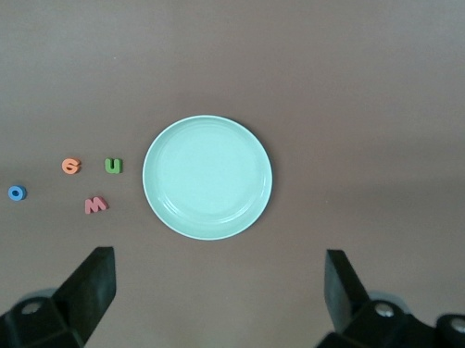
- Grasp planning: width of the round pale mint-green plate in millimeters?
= 198
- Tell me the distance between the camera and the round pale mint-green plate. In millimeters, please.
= 566
